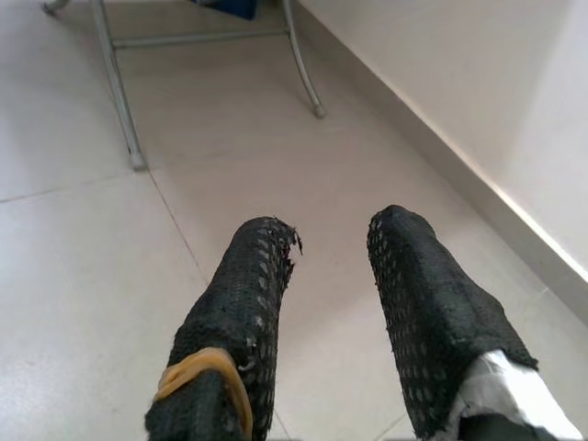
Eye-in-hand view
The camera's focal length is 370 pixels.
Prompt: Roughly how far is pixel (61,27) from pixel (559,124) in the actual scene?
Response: Just about 119.6 centimeters.

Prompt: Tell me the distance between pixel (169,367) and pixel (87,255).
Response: Approximately 63.3 centimeters.

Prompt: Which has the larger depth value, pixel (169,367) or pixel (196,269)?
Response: pixel (196,269)

